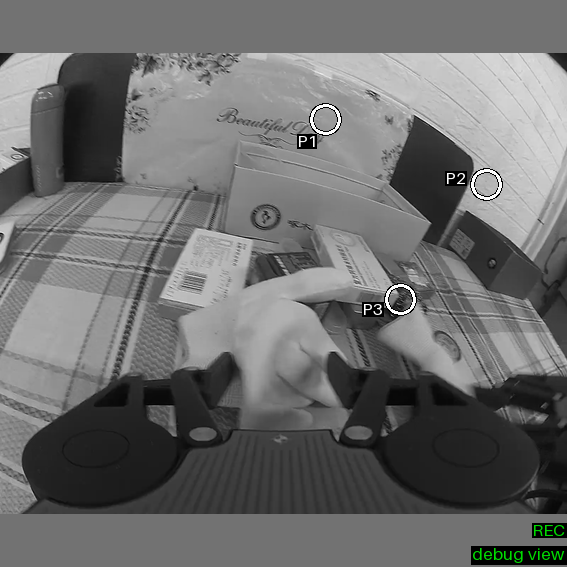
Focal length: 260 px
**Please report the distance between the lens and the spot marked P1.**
around 0.360 m

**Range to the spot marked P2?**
around 0.483 m

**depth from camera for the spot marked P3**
around 0.252 m

